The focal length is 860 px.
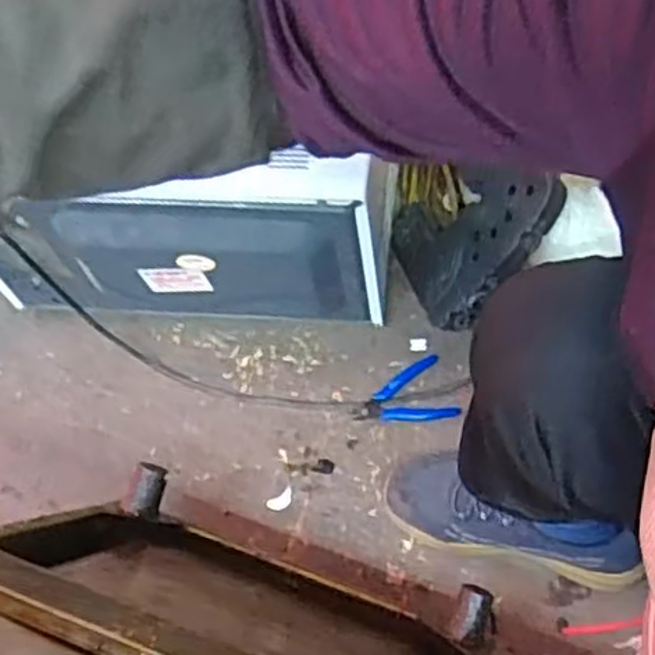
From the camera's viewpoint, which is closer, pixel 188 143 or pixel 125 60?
pixel 125 60

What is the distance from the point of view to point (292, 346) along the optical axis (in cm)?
105.4

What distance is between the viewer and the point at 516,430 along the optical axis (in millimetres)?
493

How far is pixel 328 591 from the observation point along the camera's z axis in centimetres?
81.0

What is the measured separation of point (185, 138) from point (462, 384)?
0.668 meters

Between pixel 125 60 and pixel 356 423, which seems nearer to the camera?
pixel 125 60

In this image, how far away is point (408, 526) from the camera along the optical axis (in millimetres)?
923

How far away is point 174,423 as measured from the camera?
1028 mm

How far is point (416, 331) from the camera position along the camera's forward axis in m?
1.043

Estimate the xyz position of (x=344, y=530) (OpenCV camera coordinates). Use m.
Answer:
(0.019, 0.227, 0.935)

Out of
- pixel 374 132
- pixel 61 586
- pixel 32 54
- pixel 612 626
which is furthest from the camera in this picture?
pixel 612 626

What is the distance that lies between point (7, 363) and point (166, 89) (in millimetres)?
806

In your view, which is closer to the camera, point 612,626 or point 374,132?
point 374,132

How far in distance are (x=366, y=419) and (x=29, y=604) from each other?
1.607ft

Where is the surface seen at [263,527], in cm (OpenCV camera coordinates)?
(-7.0, 22.5, 94.8)

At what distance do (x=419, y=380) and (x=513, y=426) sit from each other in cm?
51.6

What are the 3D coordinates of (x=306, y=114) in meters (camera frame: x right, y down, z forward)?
(-0.008, -0.090, 0.380)

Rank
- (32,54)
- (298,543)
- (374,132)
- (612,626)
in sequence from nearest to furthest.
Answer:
1. (32,54)
2. (374,132)
3. (612,626)
4. (298,543)

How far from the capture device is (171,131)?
0.381 m

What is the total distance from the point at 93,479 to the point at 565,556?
543mm

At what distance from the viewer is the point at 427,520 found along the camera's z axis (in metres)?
0.880

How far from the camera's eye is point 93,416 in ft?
3.429

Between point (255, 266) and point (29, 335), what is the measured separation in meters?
0.356
